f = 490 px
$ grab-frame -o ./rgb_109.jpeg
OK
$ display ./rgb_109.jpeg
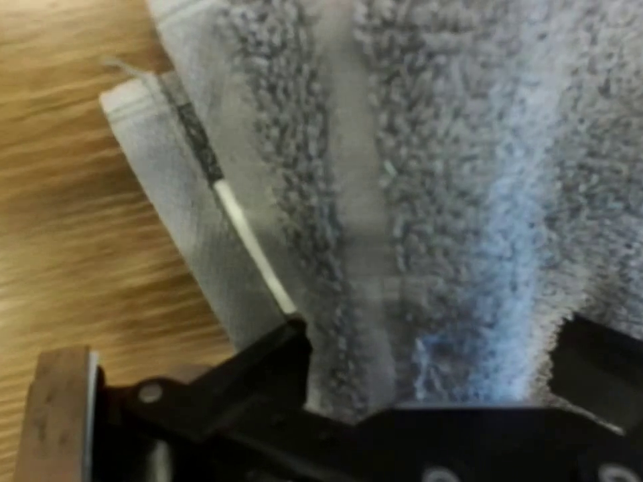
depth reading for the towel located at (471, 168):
0.121 m
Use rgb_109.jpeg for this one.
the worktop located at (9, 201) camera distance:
0.128 m
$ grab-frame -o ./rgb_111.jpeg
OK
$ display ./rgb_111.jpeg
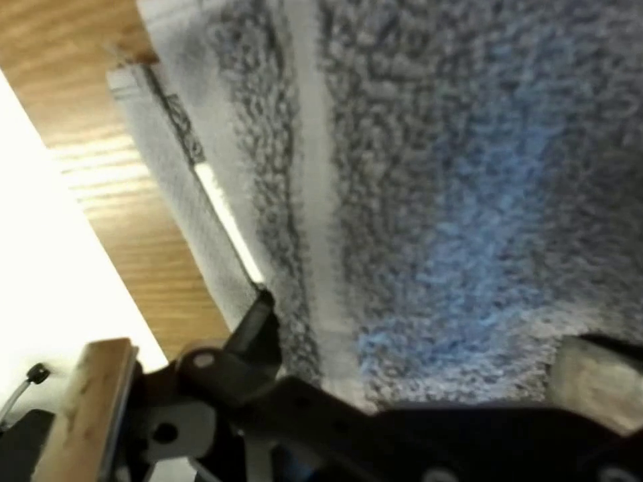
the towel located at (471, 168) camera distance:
0.104 m
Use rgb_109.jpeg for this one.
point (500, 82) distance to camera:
0.114 m
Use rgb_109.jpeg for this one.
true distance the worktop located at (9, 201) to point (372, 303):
0.099 m
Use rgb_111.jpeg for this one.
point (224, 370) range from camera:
0.108 m
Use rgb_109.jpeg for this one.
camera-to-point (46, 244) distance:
0.133 m
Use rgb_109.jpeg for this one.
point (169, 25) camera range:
0.113 m
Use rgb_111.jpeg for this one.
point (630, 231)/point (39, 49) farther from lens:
point (39, 49)
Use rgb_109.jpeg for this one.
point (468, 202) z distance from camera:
0.124 m
